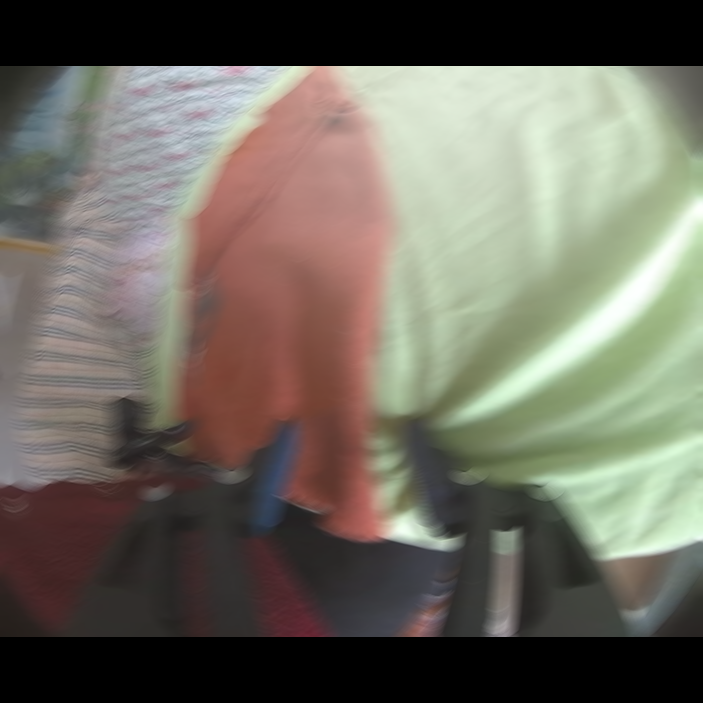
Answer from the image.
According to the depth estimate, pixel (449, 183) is 0.105 metres from the camera.
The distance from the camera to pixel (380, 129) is 0.150 metres.
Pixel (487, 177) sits 0.090 metres from the camera.
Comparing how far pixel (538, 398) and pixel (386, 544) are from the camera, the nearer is pixel (538, 398).
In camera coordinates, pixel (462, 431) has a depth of 0.094 metres.
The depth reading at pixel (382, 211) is 0.131 metres.
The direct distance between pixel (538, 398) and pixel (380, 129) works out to 0.203 metres.
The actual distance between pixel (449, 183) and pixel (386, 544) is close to 0.262 metres.
